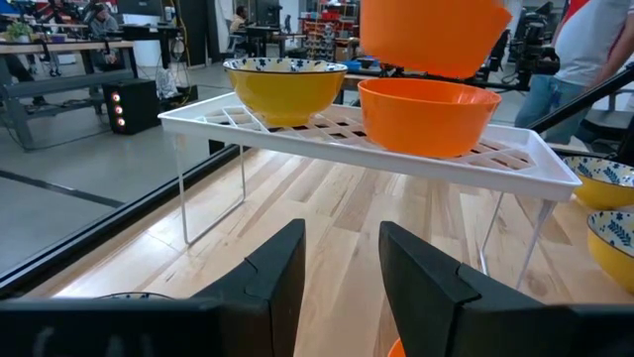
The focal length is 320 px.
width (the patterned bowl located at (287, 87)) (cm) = 9.6
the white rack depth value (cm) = 30.4
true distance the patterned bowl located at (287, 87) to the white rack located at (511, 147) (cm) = 21.8
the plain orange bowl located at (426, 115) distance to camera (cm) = 23.5
